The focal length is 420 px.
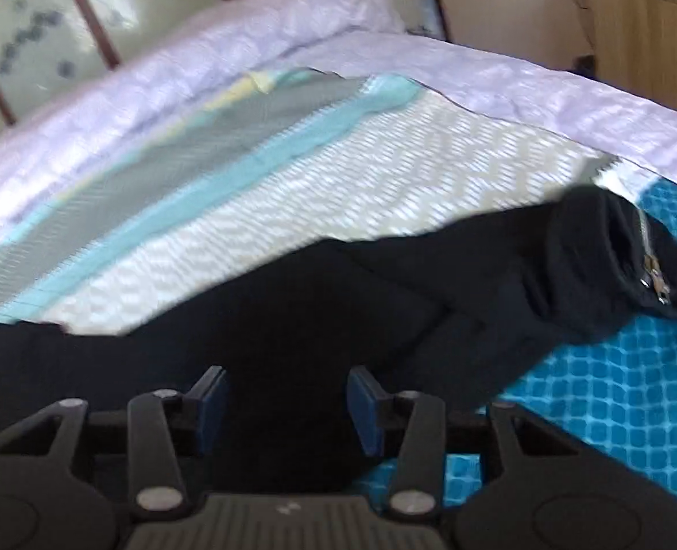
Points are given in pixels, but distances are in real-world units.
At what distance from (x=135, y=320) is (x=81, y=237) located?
0.249 metres

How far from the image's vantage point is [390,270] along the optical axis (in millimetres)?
263

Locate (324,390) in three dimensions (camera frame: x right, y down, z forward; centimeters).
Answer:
(-0.7, 5.9, 21.5)

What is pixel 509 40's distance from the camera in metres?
1.405

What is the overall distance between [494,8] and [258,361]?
167.8 centimetres

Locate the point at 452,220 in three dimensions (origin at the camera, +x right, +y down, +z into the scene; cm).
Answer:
(7.7, -3.6, 28.1)

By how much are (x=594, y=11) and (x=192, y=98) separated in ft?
3.142

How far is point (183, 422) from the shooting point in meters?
0.088

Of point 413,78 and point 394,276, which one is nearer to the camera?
point 394,276

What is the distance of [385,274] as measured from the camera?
26.3 centimetres

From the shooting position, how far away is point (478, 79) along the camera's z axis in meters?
0.460

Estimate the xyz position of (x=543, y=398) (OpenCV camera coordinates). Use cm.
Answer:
(9.6, 5.6, 17.8)

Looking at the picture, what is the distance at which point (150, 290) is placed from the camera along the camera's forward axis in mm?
343

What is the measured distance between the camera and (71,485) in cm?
5.1

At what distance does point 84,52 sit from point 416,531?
2.197 metres

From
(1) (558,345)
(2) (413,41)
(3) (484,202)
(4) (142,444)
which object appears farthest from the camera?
(2) (413,41)

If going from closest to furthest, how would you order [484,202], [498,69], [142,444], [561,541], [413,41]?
1. [561,541]
2. [142,444]
3. [484,202]
4. [498,69]
5. [413,41]

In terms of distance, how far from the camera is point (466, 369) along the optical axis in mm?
200

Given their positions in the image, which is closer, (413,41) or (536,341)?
(536,341)

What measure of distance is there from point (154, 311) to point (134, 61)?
846mm

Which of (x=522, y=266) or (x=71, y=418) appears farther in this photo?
(x=522, y=266)

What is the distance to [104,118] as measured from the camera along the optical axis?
81.9 centimetres

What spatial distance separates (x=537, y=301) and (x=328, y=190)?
21.1 cm
